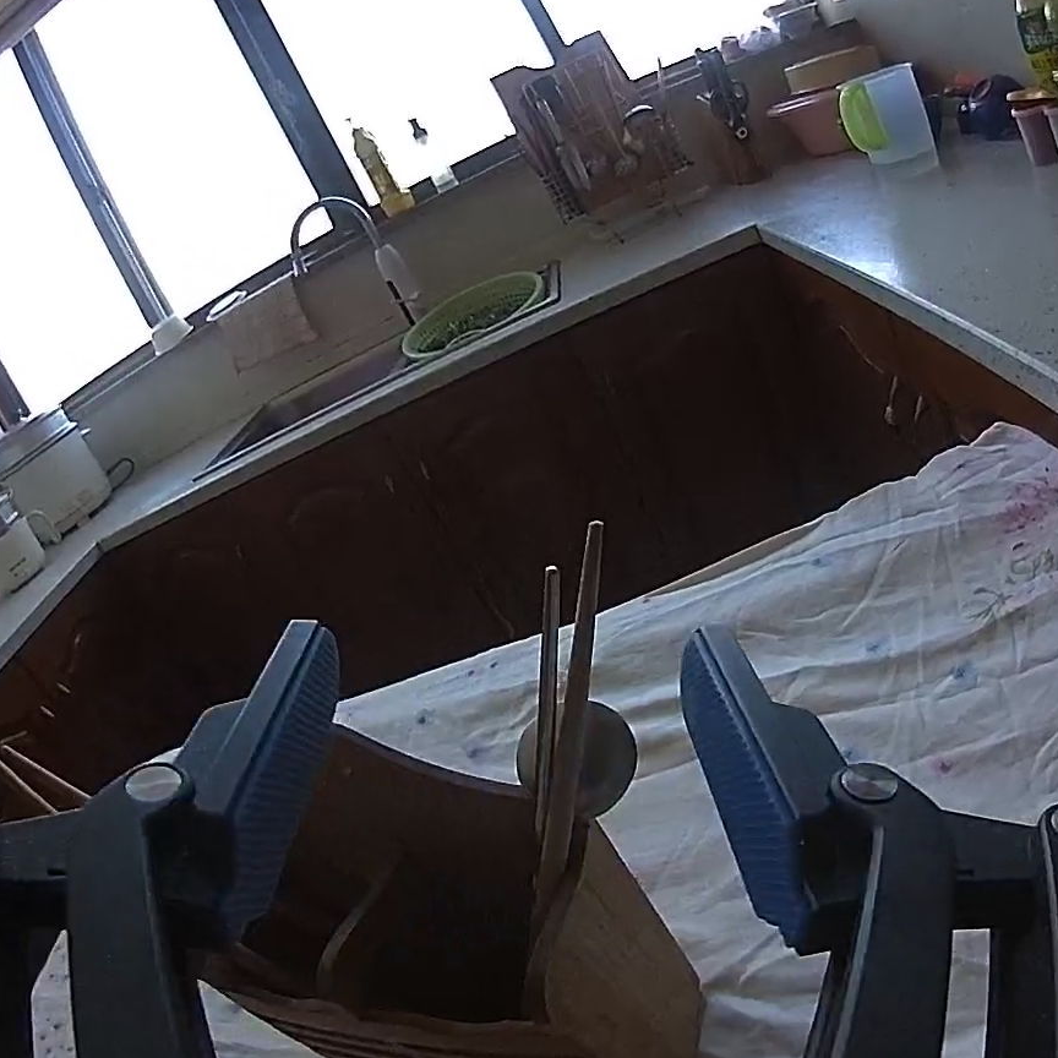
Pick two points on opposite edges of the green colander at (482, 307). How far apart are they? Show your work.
Physical size ≈ 30.5 cm
Edge pixels: (401, 348), (541, 278)
Size in the image = √((541 - 401)² + (348 - 278)²) = 157 px
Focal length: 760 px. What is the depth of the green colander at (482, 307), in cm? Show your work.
Distance from the camera = focal length × physical size / size in the image = 760 × 30.5 / 157 = 147.6 cm
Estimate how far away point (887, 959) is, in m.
0.049
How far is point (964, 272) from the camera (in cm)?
58.5
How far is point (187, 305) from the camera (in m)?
2.006
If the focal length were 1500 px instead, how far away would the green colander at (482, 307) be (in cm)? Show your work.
Distance from the camera = focal length × physical size / size in the image = 1500 × 30.5 / 157 = 291.4 cm
